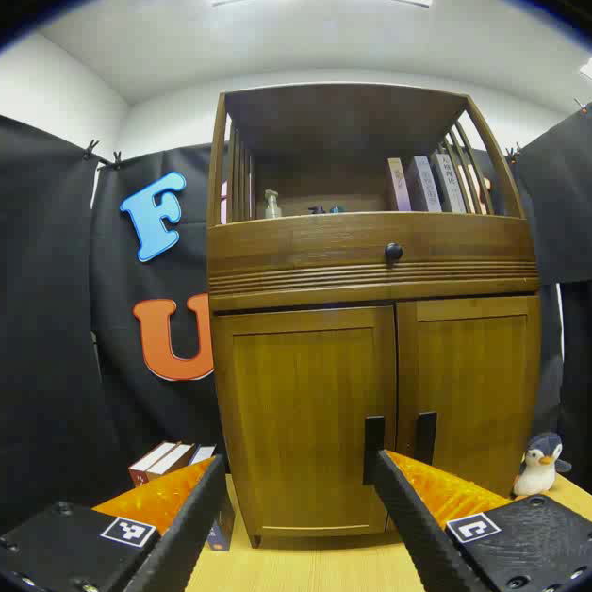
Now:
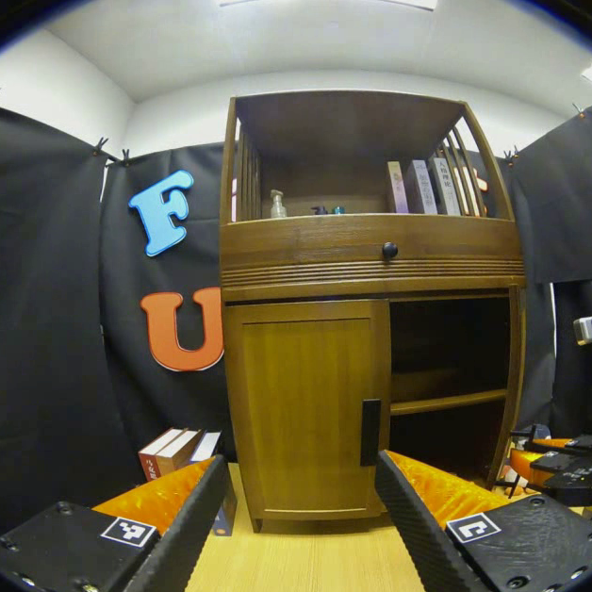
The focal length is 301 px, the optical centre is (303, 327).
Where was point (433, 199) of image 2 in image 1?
[436, 197]
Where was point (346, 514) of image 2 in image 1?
[347, 530]
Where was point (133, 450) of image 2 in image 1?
[126, 463]
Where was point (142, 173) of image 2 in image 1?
[134, 176]
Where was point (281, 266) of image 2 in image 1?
[274, 271]
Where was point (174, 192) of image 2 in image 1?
[167, 195]
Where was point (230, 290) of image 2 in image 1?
[219, 298]
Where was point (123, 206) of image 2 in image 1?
[115, 210]
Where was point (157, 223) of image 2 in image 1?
[149, 227]
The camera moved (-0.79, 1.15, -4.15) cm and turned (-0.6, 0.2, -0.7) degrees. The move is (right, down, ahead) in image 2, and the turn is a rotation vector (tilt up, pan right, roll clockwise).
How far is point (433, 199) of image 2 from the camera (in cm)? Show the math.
Same point in image 1: (436, 197)
Lens distortion: too large to triangulate
Estimated depth: about 65.2 cm
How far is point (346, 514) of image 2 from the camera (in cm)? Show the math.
Same point in image 1: (347, 530)
Lens distortion: too large to triangulate
Estimated depth: about 52.5 cm
